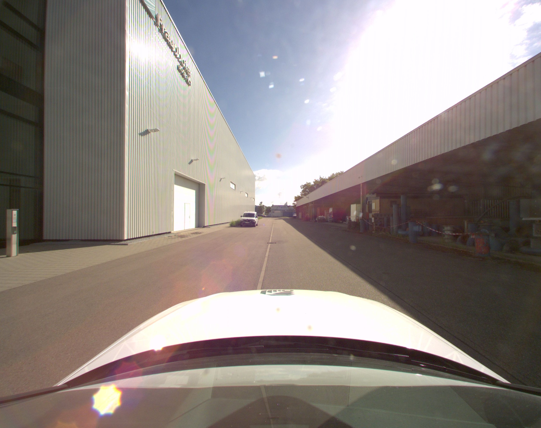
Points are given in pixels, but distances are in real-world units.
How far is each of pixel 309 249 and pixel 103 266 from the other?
22.7 feet

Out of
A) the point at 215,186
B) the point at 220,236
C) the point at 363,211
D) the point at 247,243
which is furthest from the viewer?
the point at 215,186

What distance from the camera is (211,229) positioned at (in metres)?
18.2

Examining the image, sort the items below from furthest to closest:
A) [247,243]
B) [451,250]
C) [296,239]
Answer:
[296,239] → [247,243] → [451,250]

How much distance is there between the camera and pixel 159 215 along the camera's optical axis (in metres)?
12.4

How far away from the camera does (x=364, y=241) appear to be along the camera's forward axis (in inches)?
413

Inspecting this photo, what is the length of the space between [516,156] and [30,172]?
89.1ft

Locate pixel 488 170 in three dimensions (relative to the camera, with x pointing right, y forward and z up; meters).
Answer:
(16.86, 15.95, 3.33)

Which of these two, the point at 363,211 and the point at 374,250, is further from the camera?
the point at 363,211

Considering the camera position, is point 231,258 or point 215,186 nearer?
point 231,258

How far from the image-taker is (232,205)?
109 feet

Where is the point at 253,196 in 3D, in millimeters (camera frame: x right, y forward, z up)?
(-6666, 66194, 5366)

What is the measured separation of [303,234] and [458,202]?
14.3 metres

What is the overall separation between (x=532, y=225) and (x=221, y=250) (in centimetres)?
1078

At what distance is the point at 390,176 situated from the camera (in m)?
20.8

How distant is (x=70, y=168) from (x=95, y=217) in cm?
258

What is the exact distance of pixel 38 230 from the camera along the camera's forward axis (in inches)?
377

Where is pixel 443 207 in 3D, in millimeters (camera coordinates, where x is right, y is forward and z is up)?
(14756, 17650, 469)

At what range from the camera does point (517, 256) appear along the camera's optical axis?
6227 mm

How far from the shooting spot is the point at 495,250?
7221mm

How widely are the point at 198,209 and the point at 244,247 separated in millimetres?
12833

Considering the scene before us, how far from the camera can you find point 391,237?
37.9ft

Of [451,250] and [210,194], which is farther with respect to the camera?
[210,194]
